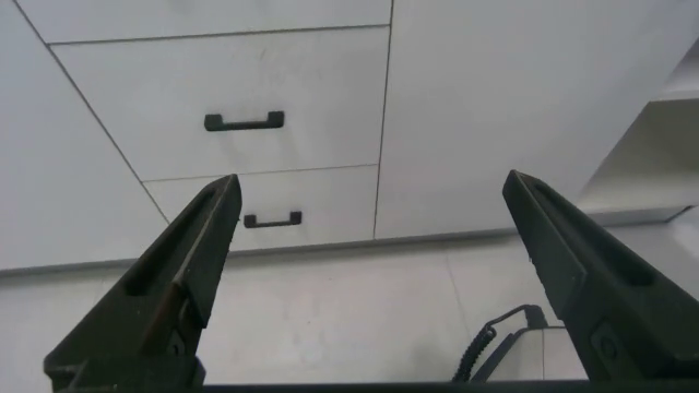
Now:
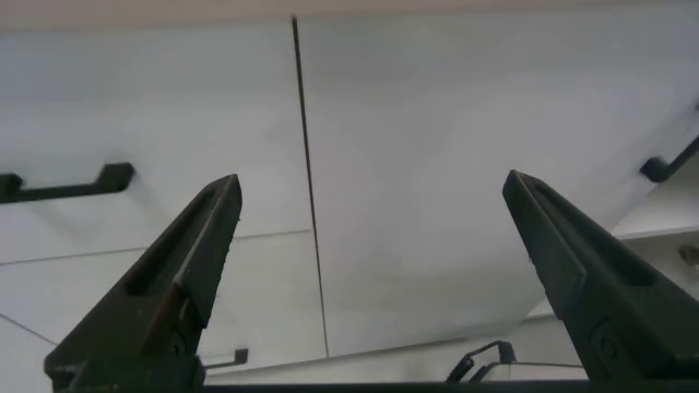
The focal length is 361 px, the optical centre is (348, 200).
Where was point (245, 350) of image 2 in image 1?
[299, 213]
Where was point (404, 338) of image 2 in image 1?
[448, 223]
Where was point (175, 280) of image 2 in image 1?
on the gripper
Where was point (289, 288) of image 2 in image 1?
[356, 116]
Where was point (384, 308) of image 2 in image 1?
[437, 166]
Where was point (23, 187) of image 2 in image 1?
out of view
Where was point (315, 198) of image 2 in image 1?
out of view
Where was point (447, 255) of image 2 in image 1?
[507, 88]
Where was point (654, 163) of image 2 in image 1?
out of view
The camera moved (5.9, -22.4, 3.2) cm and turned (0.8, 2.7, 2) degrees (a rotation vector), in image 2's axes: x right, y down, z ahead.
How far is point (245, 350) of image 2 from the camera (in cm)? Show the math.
In image 1: (299, 213)
Lens distortion: small
With the camera's turn undone = (299, 213) rotated by (-0.8, -2.7, -2) degrees = (282, 220)
Disparity in y = 220 - 350 = -130 px
Pixels from centre = 220 - 200 = 20 px
Depth = (focal length * move down - pixels from centre * move ahead) / disparity = (361 * (-22.4) - 20 * 3.2) / (-130) = (-8086.4 - 64) / (-130) = -8150.4 / (-130) = 62.7 cm
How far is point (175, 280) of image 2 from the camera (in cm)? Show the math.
In image 1: it moves with the camera, so can't triangulate
Estimated depth ≈ 8.2 cm
